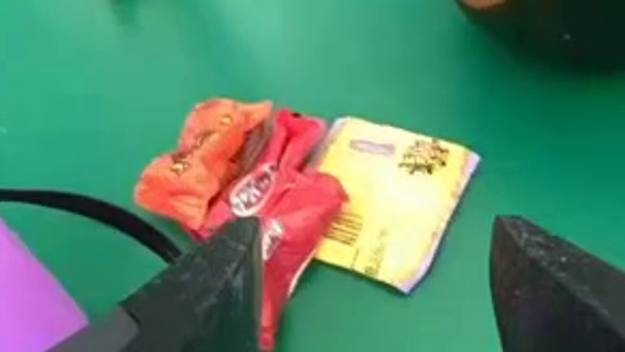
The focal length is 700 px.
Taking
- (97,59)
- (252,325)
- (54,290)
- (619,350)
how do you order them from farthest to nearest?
(97,59) > (54,290) > (252,325) > (619,350)

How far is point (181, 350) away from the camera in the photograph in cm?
6.6

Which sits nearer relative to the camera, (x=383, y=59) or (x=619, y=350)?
(x=619, y=350)

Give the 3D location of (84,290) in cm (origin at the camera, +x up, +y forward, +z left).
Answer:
(-5.7, 35.4, 11.4)

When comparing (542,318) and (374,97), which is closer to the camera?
(542,318)

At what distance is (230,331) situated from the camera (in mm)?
83

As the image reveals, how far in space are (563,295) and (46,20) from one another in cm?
47.9

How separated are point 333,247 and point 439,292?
0.051m

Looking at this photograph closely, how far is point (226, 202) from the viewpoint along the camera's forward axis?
338 millimetres

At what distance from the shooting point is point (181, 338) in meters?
0.069

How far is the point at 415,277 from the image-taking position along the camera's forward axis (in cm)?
30.8

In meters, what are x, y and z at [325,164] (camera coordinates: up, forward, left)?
(0.006, 0.352, -0.006)

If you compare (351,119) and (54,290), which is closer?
(54,290)

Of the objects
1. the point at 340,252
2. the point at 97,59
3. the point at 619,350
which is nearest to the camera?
the point at 619,350

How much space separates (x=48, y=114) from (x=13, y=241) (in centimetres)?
20.0

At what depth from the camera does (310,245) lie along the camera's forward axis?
0.317m

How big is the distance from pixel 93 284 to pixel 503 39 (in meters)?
0.240

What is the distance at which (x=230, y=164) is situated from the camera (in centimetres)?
34.5

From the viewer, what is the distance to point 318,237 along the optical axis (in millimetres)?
319

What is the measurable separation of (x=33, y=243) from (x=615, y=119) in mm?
306

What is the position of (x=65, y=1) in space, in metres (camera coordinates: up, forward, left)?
(0.127, 0.497, 0.179)

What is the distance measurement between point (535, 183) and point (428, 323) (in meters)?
0.083

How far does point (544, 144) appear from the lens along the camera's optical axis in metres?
0.334
